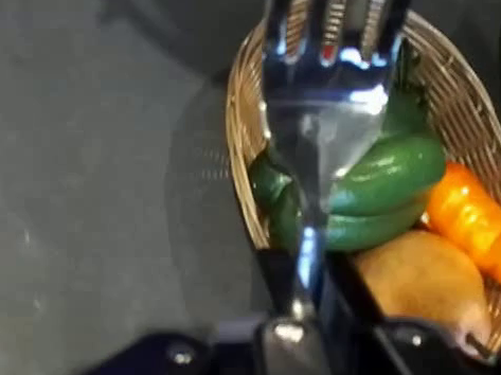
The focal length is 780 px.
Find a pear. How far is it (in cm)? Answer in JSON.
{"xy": [427, 283], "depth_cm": 37.0}
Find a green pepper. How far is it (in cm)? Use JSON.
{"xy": [391, 185], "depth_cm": 37.6}
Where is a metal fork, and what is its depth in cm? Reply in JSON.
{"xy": [321, 111], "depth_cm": 15.2}
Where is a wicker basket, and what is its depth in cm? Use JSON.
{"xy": [481, 95], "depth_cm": 43.5}
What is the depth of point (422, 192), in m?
0.385
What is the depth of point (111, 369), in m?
0.115
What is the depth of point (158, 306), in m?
0.422
